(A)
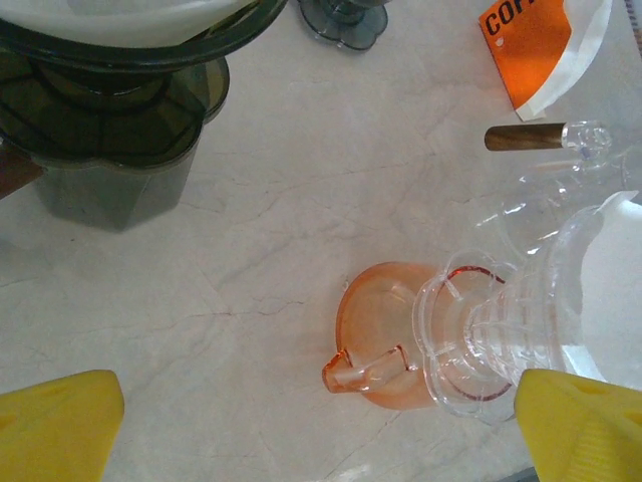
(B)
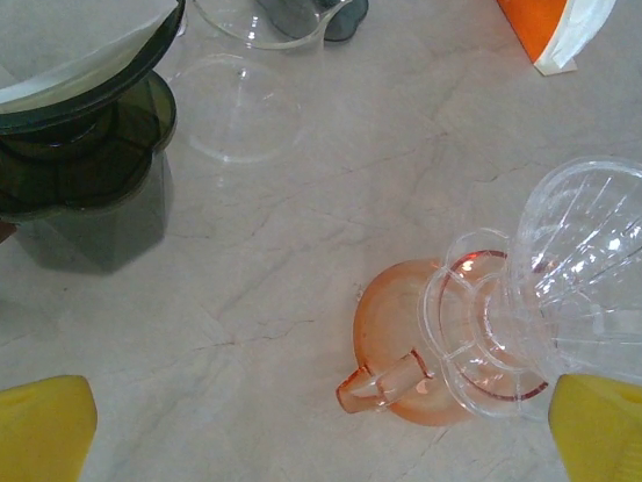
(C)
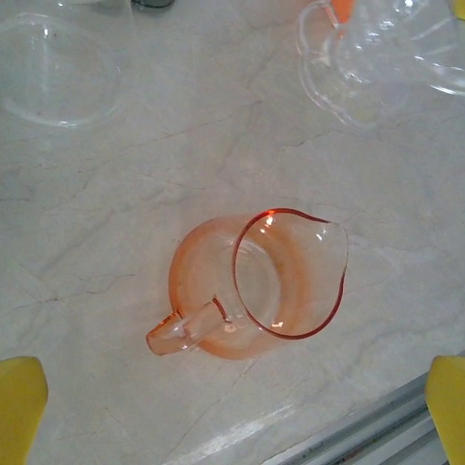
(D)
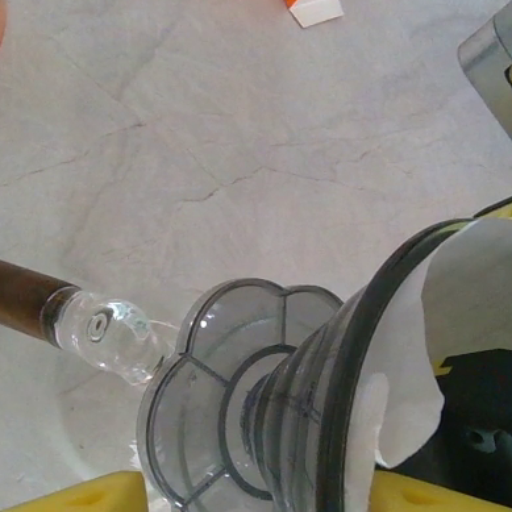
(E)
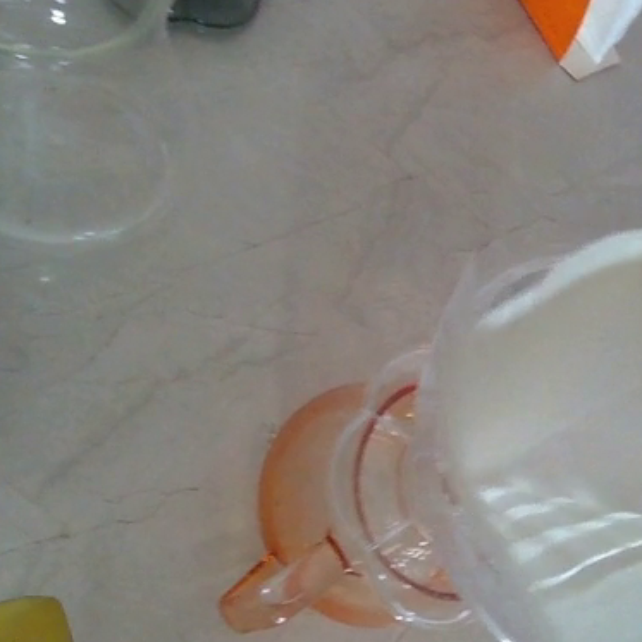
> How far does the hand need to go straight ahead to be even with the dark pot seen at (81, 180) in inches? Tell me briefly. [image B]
About 4 inches.
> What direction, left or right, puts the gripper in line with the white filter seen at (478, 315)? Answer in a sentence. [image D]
The answer is right.
